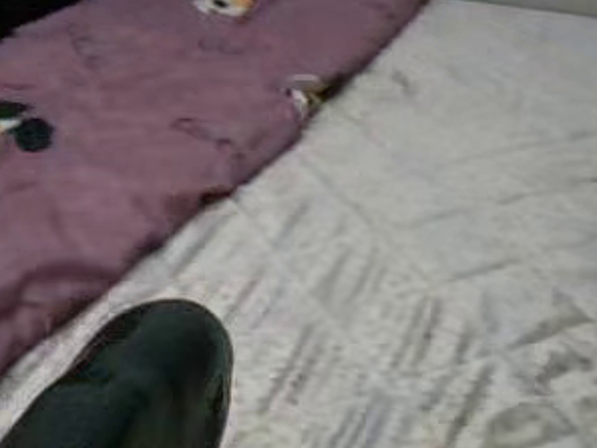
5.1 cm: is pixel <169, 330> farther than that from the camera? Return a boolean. True
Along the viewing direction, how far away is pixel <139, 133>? 86.2 cm.
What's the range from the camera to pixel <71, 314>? 65.3 cm.
